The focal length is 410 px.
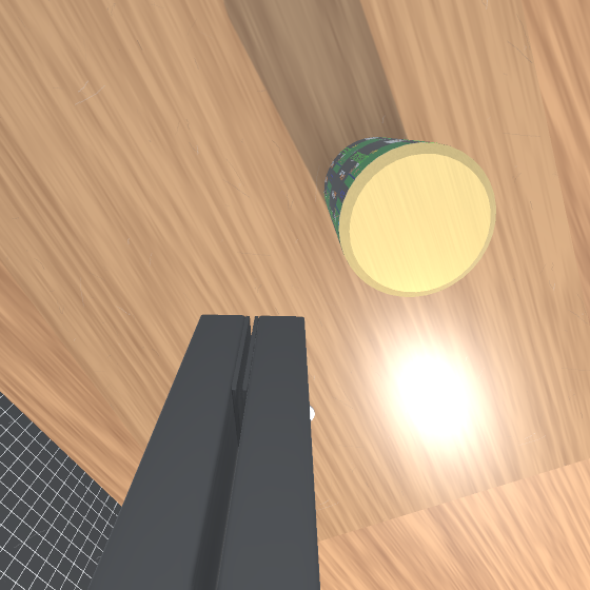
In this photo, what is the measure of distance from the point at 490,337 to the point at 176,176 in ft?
0.88

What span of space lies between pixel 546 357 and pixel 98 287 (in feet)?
1.18

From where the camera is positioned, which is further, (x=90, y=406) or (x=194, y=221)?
(x=90, y=406)

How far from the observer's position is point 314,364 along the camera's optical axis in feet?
1.10

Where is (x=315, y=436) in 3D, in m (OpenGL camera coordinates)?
(0.018, -0.126, -0.365)

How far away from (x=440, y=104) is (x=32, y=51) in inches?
10.19

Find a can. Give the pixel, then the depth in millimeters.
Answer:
(409, 213), 168 millimeters

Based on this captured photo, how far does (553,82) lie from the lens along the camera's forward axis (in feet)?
0.85

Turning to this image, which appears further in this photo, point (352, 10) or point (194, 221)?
point (194, 221)

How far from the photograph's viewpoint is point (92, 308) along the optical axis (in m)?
0.32

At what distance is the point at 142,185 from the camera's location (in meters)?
0.28

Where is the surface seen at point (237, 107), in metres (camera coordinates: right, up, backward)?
(-0.037, 0.121, -0.265)

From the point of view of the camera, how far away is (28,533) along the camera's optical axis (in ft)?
1.53

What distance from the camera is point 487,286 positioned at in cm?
30.9

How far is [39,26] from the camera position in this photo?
9.81 inches

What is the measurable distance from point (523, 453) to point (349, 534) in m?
0.19

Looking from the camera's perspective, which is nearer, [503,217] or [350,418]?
[503,217]

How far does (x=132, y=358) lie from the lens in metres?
0.34
